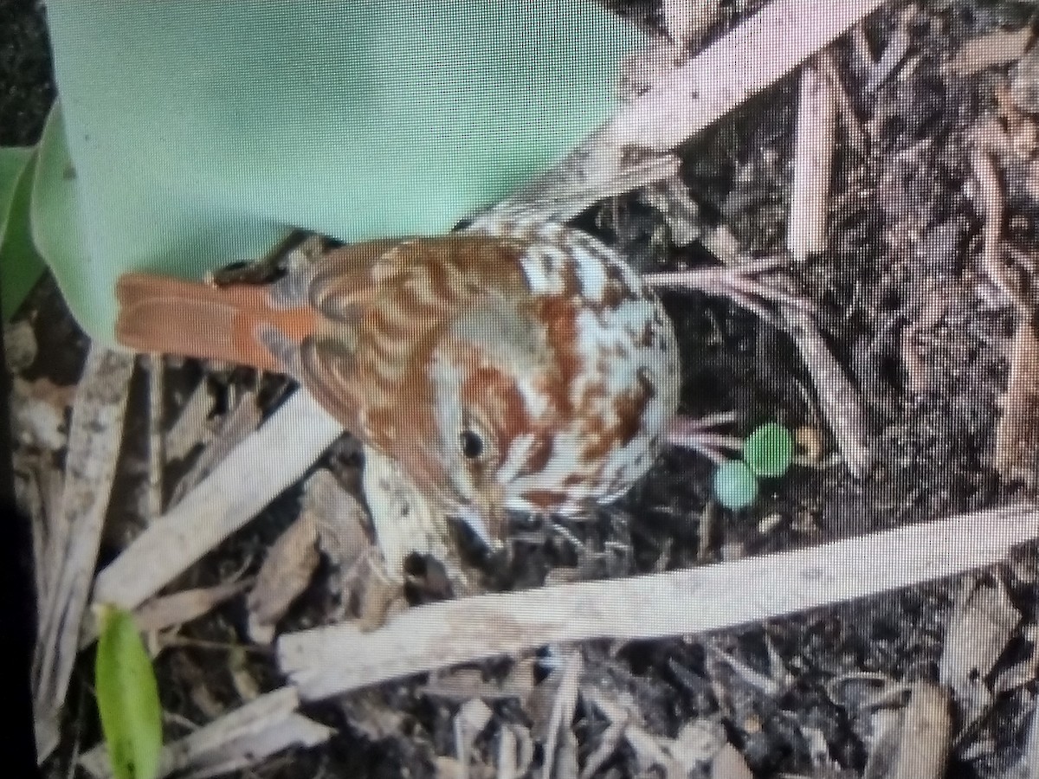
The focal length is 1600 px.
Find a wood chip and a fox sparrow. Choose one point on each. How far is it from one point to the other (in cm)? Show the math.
Wood chip: at (79, 528), depth ≈ 43.4 cm
Fox sparrow: at (452, 357), depth ≈ 38.2 cm
Difference across the image ≈ 11.3 cm
Depth difference = 43.4 - 38.2 = 5.2 cm
Distance = √(difference across the image² + depth difference²) = √(11.3² + 5.2²) = 12.4 cm
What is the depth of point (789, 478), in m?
0.376
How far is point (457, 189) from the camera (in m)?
0.391
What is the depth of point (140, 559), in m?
0.430
